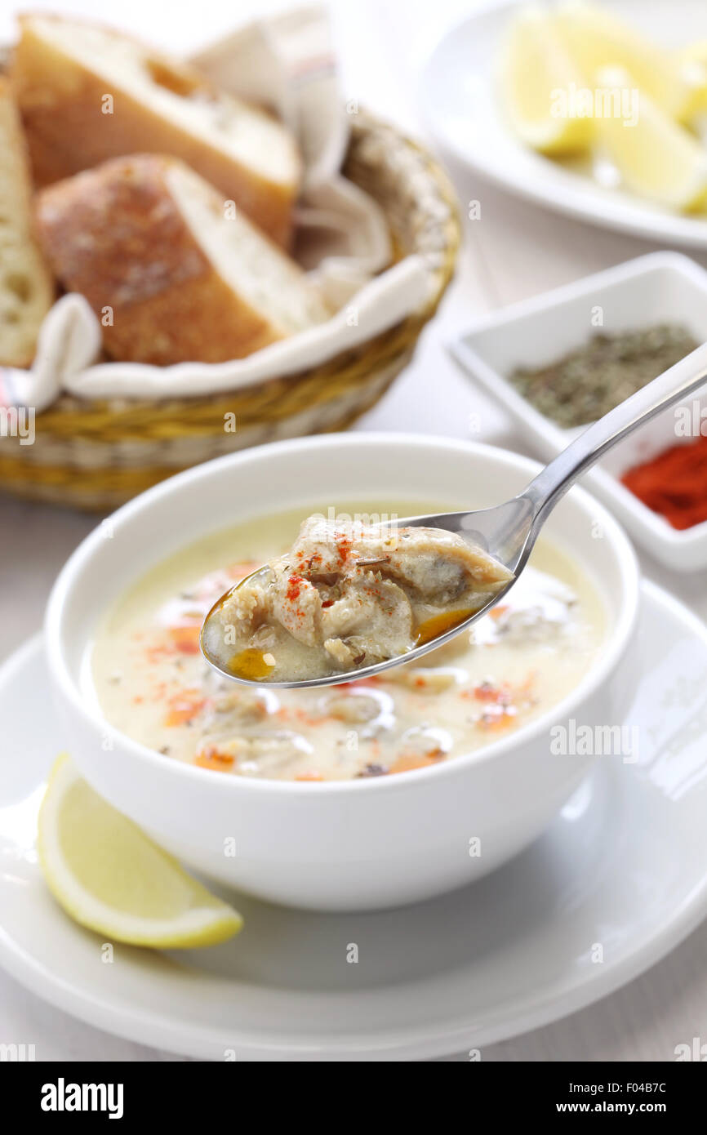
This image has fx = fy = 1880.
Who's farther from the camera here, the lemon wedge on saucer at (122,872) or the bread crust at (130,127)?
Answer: bread crust
